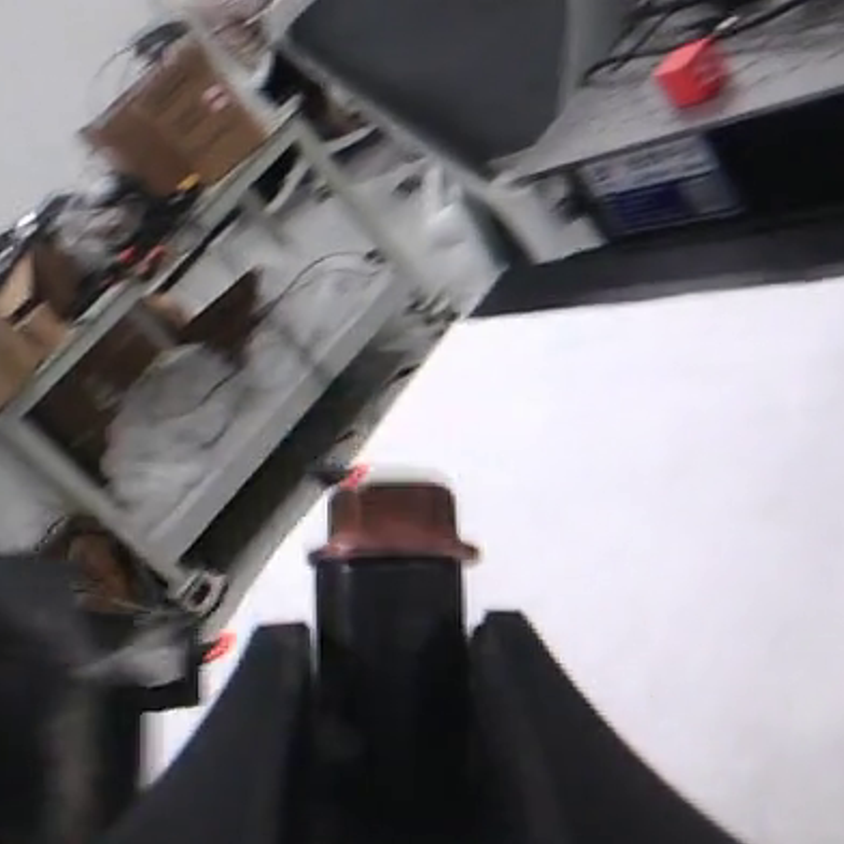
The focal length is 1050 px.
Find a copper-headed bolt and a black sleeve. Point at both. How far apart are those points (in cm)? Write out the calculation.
Copper-headed bolt: at (395, 524), depth: about 11.5 cm
Black sleeve: at (390, 739), depth: about 10.8 cm
Gap across the image: about 2.1 cm
Depth gap = 11.5 - 10.8 = 0.7 cm
Total distance = sqrt(gap across the image^2 + depth gap^2) = sqrt(2.1^2 + 0.7^2) = 2.2 cm
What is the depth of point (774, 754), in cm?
39.7
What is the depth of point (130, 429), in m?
2.378
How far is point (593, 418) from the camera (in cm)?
64.1
